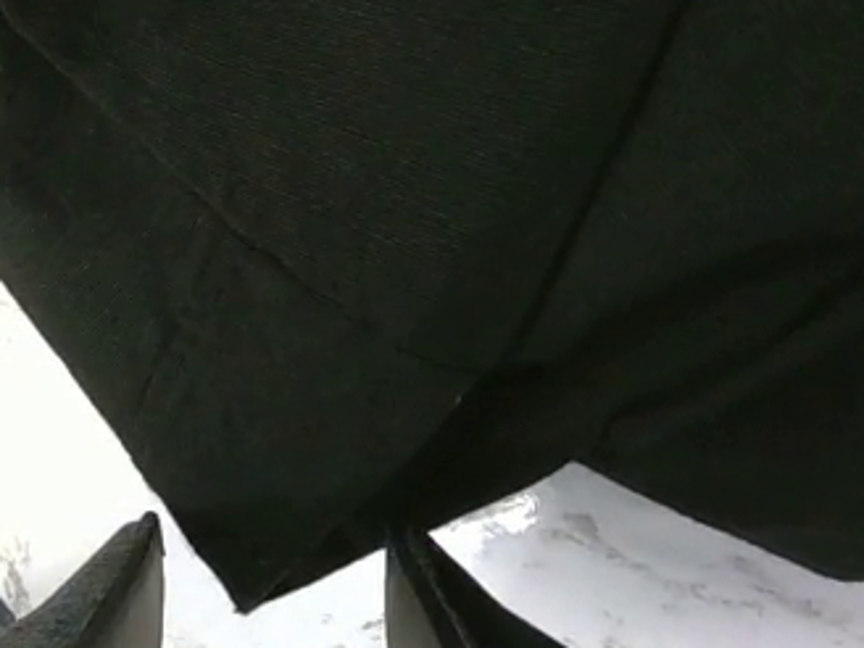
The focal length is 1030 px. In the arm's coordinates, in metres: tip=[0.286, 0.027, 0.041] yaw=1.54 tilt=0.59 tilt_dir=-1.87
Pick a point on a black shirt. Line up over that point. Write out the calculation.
Black shirt: at (446, 93)
Where the gripper would land: (279, 545)
Gap right in the image ≈ 0.011 m
Gap up in the image ≈ 0.065 m
Image right, in the arm's axes = (cos(yaw), sin(yaw)) = (cos(1.54), sin(1.54)) = (0.031, 1.000)
Image up, in the arm's axes = (-sin(yaw), cos(yaw)) = (-1.000, 0.031)
Move = gap right · image right + gap up · image up = 0.011 · (0.031, 1.000) + 0.065 · (-1.000, 0.031) = (-0.065, 0.013) m
Goal = tip + move = (0.286, 0.027) + (-0.065, 0.013) = (0.221, 0.040) m
Length of the move = √((-0.065)² + 0.013²) = 0.066 m
Lined up to begin with (within 0.02 m)? 0.066 ≥ 0.02, so no
